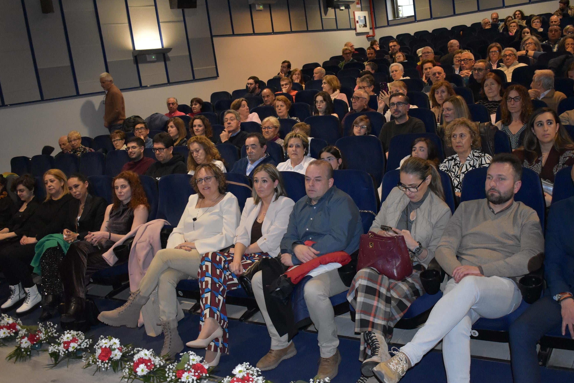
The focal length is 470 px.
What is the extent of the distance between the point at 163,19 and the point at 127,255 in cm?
745

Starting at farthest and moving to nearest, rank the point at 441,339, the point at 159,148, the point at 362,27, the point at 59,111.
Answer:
the point at 362,27 → the point at 59,111 → the point at 159,148 → the point at 441,339

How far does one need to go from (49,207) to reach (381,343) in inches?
125

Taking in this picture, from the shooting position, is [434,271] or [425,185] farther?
[425,185]

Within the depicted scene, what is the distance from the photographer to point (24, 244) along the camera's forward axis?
12.9ft

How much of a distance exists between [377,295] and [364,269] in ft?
0.50

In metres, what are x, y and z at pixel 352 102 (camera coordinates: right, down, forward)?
(0.72, -0.97, 5.17)

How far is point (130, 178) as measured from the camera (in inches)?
144

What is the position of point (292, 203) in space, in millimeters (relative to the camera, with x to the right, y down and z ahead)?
(37, 78, 3021)

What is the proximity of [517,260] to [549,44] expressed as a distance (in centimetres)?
667

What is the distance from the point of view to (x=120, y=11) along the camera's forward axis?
28.8 feet

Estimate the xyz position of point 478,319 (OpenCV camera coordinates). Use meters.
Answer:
(0.85, 0.57, 2.09)

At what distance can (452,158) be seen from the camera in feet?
10.4

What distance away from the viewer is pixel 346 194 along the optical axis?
275 centimetres

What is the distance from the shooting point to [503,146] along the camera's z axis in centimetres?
342

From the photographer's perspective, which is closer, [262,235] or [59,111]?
[262,235]

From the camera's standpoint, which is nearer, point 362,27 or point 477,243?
point 477,243

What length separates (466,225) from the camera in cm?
241

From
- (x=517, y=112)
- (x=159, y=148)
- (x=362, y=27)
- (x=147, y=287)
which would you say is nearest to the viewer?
(x=147, y=287)

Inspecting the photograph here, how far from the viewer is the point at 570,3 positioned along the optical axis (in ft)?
40.6

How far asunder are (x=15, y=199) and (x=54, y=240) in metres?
1.33

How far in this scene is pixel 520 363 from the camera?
1869 mm

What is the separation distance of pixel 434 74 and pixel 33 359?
490 cm
